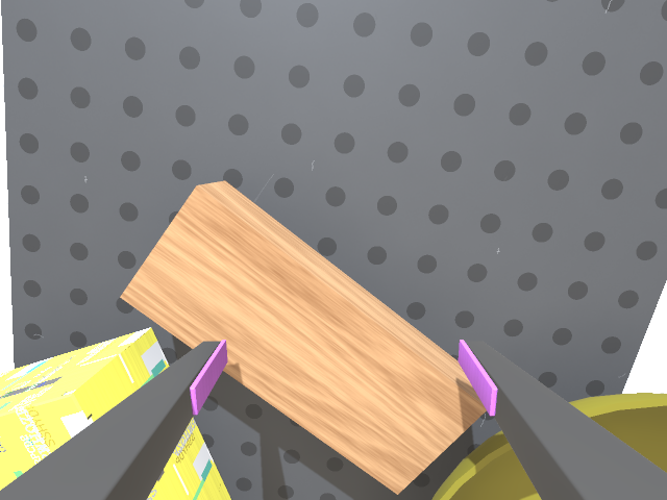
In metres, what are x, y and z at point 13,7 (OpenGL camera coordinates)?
(-0.132, 0.100, -0.157)

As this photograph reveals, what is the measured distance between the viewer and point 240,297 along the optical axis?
5.82 inches

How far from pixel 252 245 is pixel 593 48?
15.4 centimetres

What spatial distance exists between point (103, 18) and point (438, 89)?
5.52 inches

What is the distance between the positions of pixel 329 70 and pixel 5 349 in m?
0.21

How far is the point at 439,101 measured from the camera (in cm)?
15.8

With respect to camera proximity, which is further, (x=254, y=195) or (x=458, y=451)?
(x=458, y=451)

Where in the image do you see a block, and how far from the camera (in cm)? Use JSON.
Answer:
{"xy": [304, 335], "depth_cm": 15.0}

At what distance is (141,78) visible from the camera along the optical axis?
0.16m

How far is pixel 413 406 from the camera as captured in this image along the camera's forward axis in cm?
15.5

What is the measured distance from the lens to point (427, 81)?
15.6 centimetres

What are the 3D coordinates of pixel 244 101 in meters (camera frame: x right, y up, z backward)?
(-0.038, 0.063, -0.161)

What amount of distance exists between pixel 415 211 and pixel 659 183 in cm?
10.2

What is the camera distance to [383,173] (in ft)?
0.54

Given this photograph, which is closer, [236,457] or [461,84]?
[461,84]

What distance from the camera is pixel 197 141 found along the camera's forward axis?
16.6 cm

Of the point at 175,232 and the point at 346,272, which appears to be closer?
the point at 175,232

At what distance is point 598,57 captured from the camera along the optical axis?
0.495 feet
